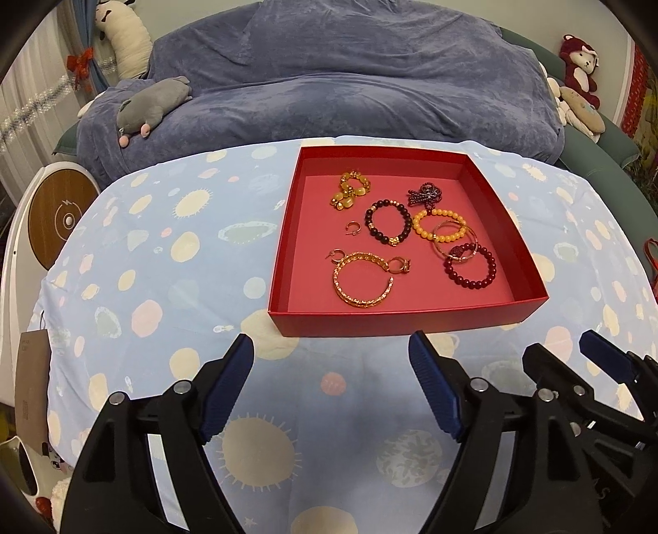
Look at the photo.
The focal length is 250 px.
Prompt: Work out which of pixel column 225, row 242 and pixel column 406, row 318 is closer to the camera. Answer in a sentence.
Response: Of pixel column 406, row 318 and pixel column 225, row 242, the one nearer the lens is pixel column 406, row 318.

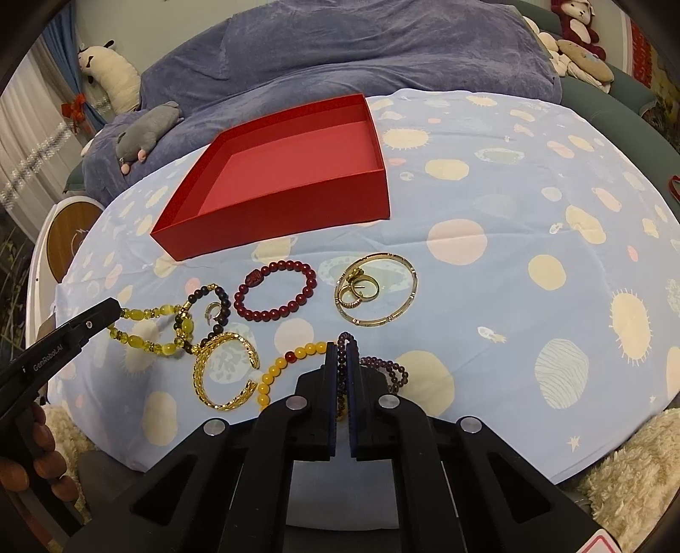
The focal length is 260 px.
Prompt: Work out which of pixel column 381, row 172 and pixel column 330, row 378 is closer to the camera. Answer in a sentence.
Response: Of pixel column 330, row 378 and pixel column 381, row 172, the one nearer the lens is pixel column 330, row 378.

